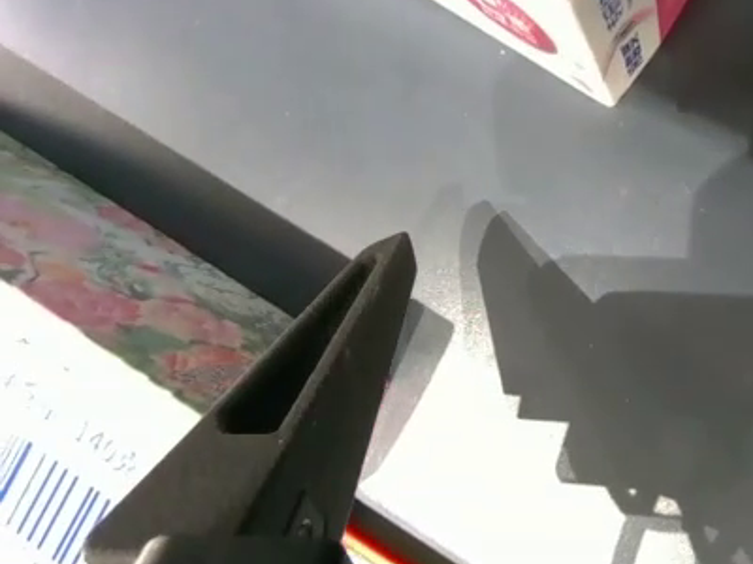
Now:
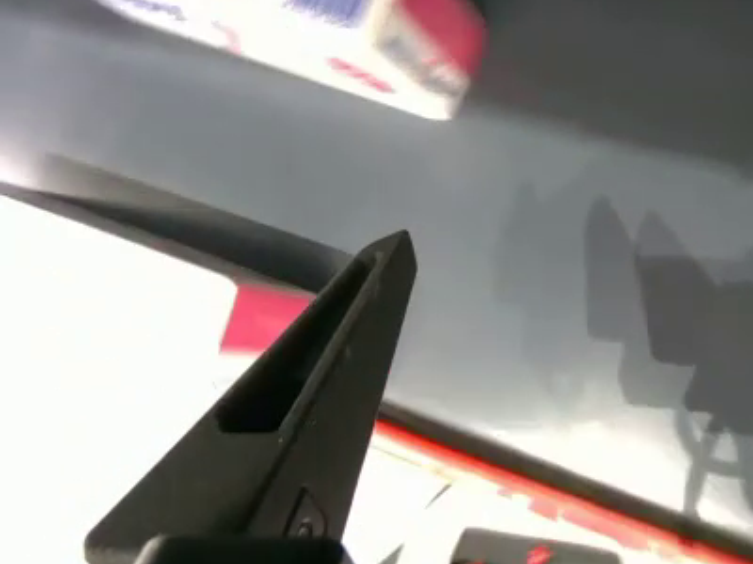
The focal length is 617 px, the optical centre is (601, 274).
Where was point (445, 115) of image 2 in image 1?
[610, 97]
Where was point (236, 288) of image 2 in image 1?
hidden
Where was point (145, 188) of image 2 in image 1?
[65, 91]
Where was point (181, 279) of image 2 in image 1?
[100, 384]
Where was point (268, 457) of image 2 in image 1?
on the gripper
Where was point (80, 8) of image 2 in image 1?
out of view
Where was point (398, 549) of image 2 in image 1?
out of view
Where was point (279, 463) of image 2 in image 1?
on the gripper
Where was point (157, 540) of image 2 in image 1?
on the gripper
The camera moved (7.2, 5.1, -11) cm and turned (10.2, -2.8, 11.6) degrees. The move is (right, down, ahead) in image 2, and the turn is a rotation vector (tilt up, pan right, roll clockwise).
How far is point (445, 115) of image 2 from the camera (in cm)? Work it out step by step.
Match in image 1: (610, 97)
Lens distortion: small
Corrected for the turn = (610, 97) rotated by (-10.2, 2.8, -11.6) degrees = (616, 209)
Disparity in x = 616 - 445 = 171 px
Pixels from centre = 616 - 601 = 15 px
Depth = (focal length × move right - pixels from centre × move ahead) / disparity = (617 × 7.2 - 15 × (-11)) / 171 = (4442.4 - (-165)) / 171 = 4607.4 / 171 = 26.9 cm
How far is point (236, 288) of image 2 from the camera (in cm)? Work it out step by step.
Match in image 1: hidden, so can't triangulate
Depth by eye ≈ 20.3 cm
